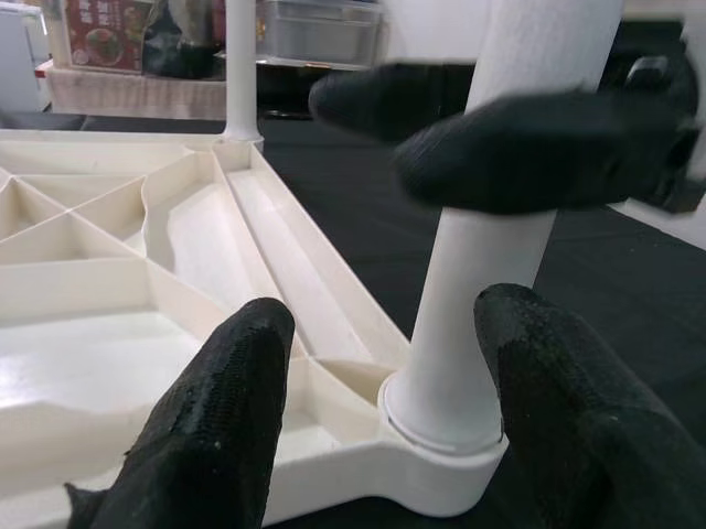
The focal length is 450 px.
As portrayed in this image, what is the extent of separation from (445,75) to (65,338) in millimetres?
238

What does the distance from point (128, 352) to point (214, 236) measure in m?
0.142

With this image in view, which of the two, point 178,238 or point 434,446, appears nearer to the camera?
point 434,446

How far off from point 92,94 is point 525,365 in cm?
138.7

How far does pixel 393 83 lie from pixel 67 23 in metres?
1.295

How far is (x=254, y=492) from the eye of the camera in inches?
2.70

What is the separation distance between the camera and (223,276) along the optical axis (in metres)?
0.313

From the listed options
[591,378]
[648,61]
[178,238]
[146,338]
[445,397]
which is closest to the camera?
[591,378]

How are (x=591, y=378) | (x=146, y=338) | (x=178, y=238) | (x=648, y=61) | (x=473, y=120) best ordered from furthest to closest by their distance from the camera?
(x=178, y=238) → (x=146, y=338) → (x=648, y=61) → (x=473, y=120) → (x=591, y=378)

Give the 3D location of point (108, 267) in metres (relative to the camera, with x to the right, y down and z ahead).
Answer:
(-0.152, 0.003, 0.267)

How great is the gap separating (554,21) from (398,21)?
1.073 meters

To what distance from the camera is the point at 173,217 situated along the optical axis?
393mm

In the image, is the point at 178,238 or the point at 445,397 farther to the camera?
the point at 178,238

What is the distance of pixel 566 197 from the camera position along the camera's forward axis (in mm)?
105

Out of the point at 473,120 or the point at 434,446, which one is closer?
the point at 473,120

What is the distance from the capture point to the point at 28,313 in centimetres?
25.2

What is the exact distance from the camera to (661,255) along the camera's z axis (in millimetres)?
510

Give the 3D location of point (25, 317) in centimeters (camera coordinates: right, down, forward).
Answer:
(-19.1, 3.2, 25.2)

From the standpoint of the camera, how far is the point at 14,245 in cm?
27.4

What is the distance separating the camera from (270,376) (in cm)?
8.1

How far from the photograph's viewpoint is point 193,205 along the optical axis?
0.421 m

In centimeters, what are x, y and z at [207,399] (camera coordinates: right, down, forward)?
(-2.2, 2.0, 6.4)

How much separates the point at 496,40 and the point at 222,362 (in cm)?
11.4
